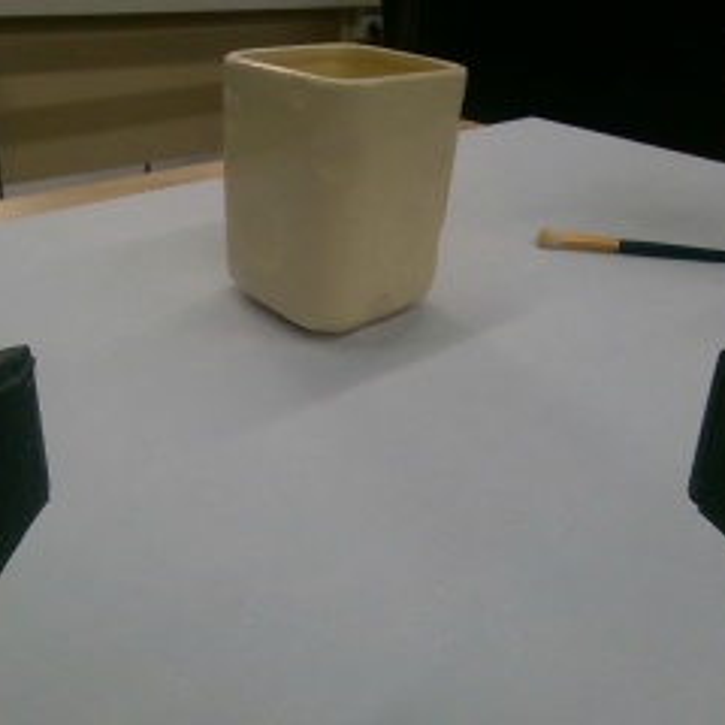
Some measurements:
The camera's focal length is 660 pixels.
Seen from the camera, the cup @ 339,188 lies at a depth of 25.6 cm.
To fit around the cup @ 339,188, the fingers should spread 9.9 cm.
